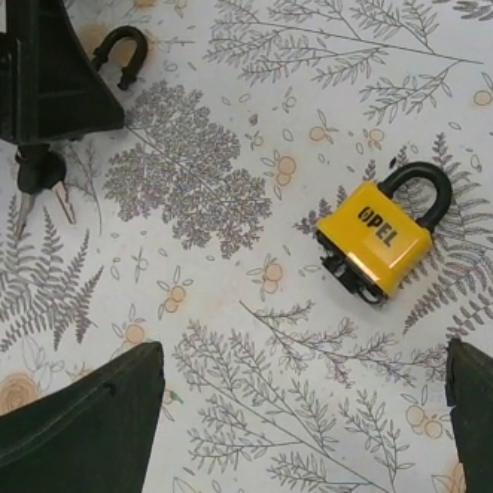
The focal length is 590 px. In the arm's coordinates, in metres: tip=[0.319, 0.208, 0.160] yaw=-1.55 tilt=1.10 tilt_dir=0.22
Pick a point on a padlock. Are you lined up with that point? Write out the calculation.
Padlock: at (373, 243)
Going straight down, the gripper lands at: (415, 375)
Gap right in the picture ≈ -0.012 m
Gap up in the picture ≈ 0.059 m
Picture right, in the arm's axes = (cos(yaw), sin(yaw)) = (cos(-1.55), sin(-1.55)) = (0.021, -1.000)
Picture up, in the arm's axes = (-sin(yaw), cos(yaw)) = (1.000, 0.021)
Move = gap right × picture right + gap up × picture up = -0.012 × (0.021, -1.000) + 0.059 × (1.000, 0.021) = (0.059, 0.013) m
New position = tip + move = (0.319, 0.208) + (0.059, 0.013) = (0.378, 0.221) m
Length of the move = √(0.059² + 0.013²) = 0.060 m
Lined up (within 0.02 m)? 0.060 ≥ 0.02, so no
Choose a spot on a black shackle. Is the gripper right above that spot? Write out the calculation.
Black shackle: at (416, 170)
Going straight down, the gripper lands at: (415, 375)
Gap right in the picture ≈ 0.007 m
Gap up in the picture ≈ 0.098 m
Picture right, in the arm's axes = (cos(yaw), sin(yaw)) = (cos(-1.55), sin(-1.55)) = (0.021, -1.000)
Picture up, in the arm's axes = (-sin(yaw), cos(yaw)) = (1.000, 0.021)
Move = gap right × picture right + gap up × picture up = 0.007 × (0.021, -1.000) + 0.098 × (1.000, 0.021) = (0.098, -0.005) m
New position = tip + move = (0.319, 0.208) + (0.098, -0.005) = (0.417, 0.203) m
Length of the move = √(0.098² + (-0.005)²) = 0.098 m
Lined up (within 0.02 m)? 0.098 ≥ 0.02, so no
